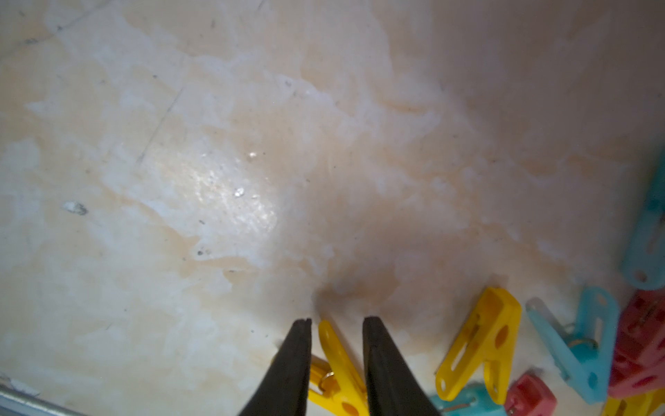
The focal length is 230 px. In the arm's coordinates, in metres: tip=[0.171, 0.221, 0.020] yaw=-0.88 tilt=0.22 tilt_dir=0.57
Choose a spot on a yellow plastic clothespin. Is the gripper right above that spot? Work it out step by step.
Yellow plastic clothespin: at (486, 340)
Where the gripper would land: (343, 317)
Gap right in the image ≈ 0.060 m
Gap up in the image ≈ -0.003 m
Image right, in the arm's axes = (cos(yaw), sin(yaw)) = (cos(-0.88), sin(-0.88)) = (0.637, -0.771)
Image up, in the arm's axes = (-sin(yaw), cos(yaw)) = (0.771, 0.637)
Move = gap right × image right + gap up × image up = 0.060 × (0.637, -0.771) + (-0.003) × (0.771, 0.637) = (0.036, -0.048) m
New position = tip + move = (0.171, 0.221) + (0.036, -0.048) = (0.207, 0.173) m
Length of the move = √(0.036² + (-0.048)²) = 0.060 m
Lined up (within 0.02 m)? 0.060 ≥ 0.02, so no
